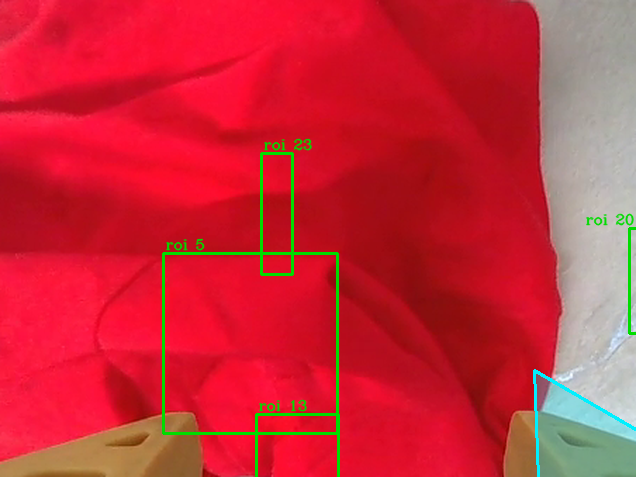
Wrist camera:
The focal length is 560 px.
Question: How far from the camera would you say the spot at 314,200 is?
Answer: 19.0 cm

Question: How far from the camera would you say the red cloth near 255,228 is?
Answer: 19.2 cm

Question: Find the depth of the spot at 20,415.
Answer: 20.4 cm

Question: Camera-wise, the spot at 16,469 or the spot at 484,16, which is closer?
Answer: The spot at 16,469

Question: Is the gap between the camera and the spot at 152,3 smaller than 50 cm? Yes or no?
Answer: Yes

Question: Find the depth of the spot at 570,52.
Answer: 18.4 cm

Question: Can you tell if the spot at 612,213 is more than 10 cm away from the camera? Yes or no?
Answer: Yes

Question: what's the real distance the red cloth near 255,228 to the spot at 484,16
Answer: 10.4 cm

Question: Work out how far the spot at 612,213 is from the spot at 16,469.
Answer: 18.0 cm

